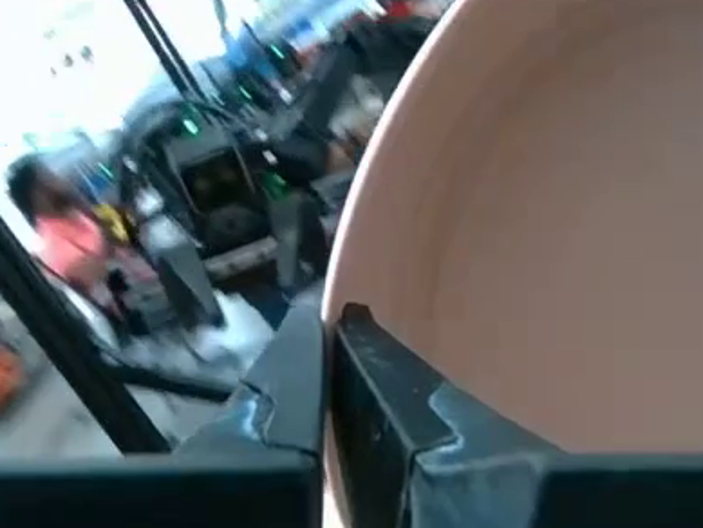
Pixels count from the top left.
Estimate the distance that separates the spot at x=215, y=268 and the spot at x=134, y=179. (Unit: inches) Answer in a sentence. -> A straight line from the spot at x=215, y=268 to the spot at x=134, y=179 would be 3.9 inches long.
Which is closest to the camera between the spot at x=215, y=268 and the spot at x=501, y=425? Answer in a sentence. -> Between the spot at x=215, y=268 and the spot at x=501, y=425, the lens is nearest to the spot at x=501, y=425.
Depth estimate for the spot at x=134, y=179, please. (Unit: inches) Tell me briefly. -> The depth of the spot at x=134, y=179 is 16.3 inches.
Estimate the depth separation of the spot at x=637, y=328 relative to the spot at x=239, y=519. (Unit: inches) Answer in a sentence. -> Depth-wise, the spot at x=637, y=328 exceeds the spot at x=239, y=519 by 4.9 inches.
I need to know: is the spot at x=671, y=147 nearer the camera than the spot at x=685, y=527 is? Yes or no? -> No.
Quick check: how far is the spot at x=671, y=147 from the spot at x=637, y=328 (inches)? Answer in a sentence. -> A straight line from the spot at x=671, y=147 to the spot at x=637, y=328 would be 1.8 inches long.
